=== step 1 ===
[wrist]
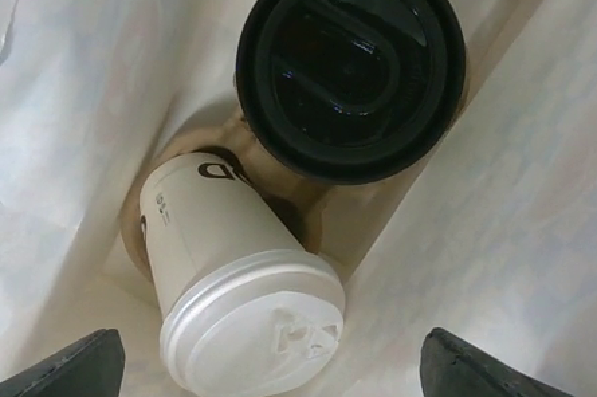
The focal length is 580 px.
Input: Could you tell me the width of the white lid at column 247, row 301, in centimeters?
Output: Approximately 8.6 centimetres.
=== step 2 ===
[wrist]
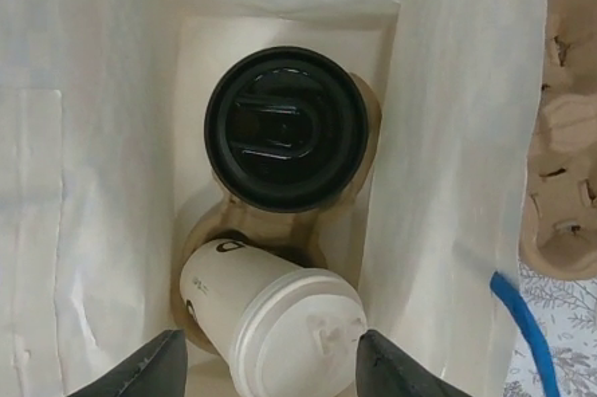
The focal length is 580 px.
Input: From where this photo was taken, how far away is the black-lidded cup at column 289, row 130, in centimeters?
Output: Approximately 31.4 centimetres.
